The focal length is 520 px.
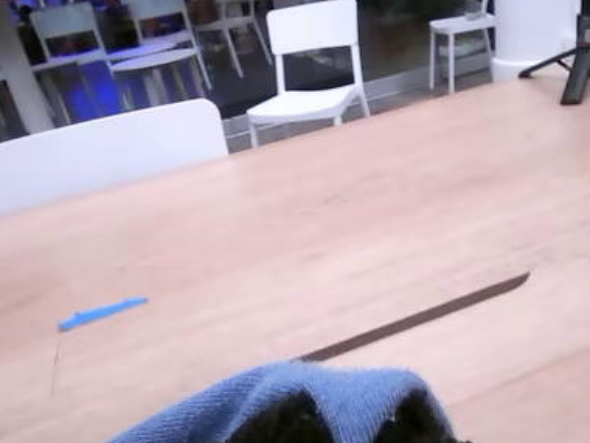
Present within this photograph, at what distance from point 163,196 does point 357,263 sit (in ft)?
1.138

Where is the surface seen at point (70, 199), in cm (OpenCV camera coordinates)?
(-32.1, -3.1, 76.4)

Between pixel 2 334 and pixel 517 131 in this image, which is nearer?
pixel 2 334

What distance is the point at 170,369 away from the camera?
0.375 meters

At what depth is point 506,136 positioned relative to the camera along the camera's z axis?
656mm

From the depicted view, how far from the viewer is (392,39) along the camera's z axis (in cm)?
372.0

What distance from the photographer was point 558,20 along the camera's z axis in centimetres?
226.4

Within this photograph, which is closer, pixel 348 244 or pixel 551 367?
pixel 551 367

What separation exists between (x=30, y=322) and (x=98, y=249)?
12.9cm

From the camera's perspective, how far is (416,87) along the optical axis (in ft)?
12.051

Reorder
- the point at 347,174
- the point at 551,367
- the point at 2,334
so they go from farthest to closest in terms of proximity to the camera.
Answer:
the point at 347,174 > the point at 2,334 > the point at 551,367

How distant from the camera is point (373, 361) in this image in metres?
0.341

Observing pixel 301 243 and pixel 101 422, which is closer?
pixel 101 422

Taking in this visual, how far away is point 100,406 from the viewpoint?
0.356m

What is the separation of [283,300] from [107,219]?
0.333 m

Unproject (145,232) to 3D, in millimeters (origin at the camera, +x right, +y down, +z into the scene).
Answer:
(-171, 12, 605)

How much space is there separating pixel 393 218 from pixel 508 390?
24.1 cm

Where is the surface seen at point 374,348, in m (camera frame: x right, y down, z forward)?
(0.053, 0.085, 0.351)

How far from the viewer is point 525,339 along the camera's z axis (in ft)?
1.084

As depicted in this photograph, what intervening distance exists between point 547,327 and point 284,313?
18.4 cm

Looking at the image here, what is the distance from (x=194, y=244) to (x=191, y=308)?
0.389 feet

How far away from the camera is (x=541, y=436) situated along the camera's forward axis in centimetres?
26.8

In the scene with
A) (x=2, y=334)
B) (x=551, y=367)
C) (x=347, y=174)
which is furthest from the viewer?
(x=347, y=174)
